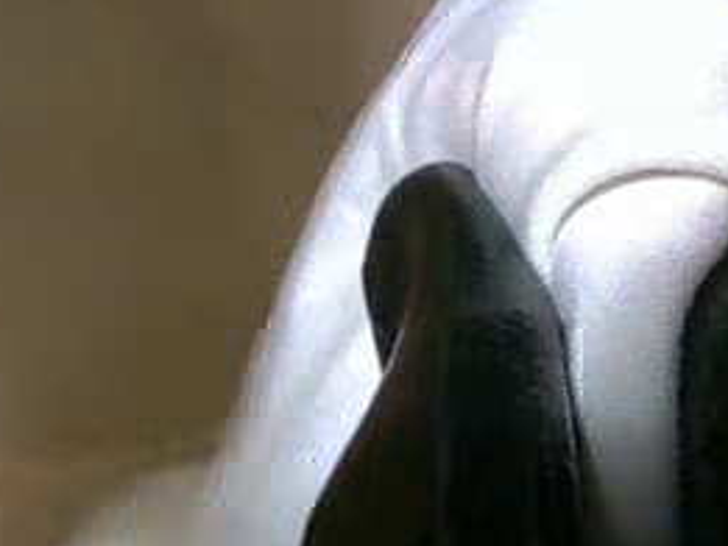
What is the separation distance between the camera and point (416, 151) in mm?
111

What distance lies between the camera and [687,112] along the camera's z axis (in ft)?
0.260

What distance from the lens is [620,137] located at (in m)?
0.079

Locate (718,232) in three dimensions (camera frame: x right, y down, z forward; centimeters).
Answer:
(2.4, -0.3, 7.5)

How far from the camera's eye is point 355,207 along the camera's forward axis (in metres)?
0.123

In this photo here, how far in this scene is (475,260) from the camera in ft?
0.248

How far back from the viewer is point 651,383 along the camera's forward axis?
0.071m

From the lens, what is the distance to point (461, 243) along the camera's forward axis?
7.8cm

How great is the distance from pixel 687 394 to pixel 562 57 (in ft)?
0.112

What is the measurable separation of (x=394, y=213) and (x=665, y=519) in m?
0.032

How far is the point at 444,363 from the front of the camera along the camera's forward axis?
0.068 metres

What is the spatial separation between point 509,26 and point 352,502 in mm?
55

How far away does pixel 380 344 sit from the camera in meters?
0.087

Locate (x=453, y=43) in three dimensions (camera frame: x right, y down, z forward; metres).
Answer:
(0.009, -0.024, 0.113)

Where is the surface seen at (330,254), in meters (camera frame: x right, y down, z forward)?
(-0.003, -0.002, 0.121)
